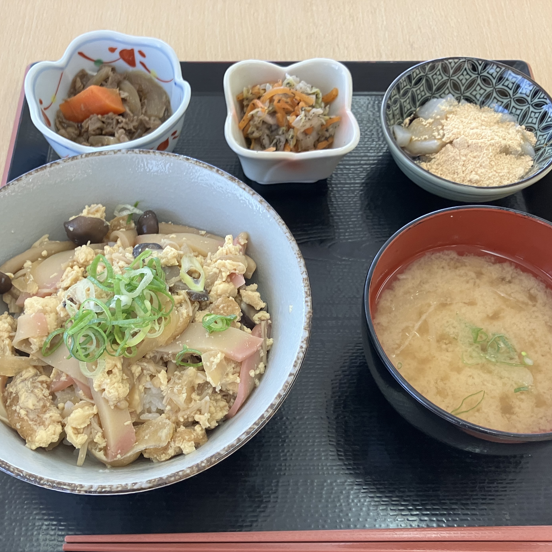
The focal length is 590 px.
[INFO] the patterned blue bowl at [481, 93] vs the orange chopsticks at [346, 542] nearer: the orange chopsticks
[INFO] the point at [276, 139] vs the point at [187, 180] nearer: the point at [187, 180]
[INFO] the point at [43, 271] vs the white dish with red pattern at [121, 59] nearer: the point at [43, 271]
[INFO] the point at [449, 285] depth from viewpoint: 29cm
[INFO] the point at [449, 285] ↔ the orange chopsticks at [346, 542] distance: 13cm
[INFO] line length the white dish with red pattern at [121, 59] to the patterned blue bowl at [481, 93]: 22cm
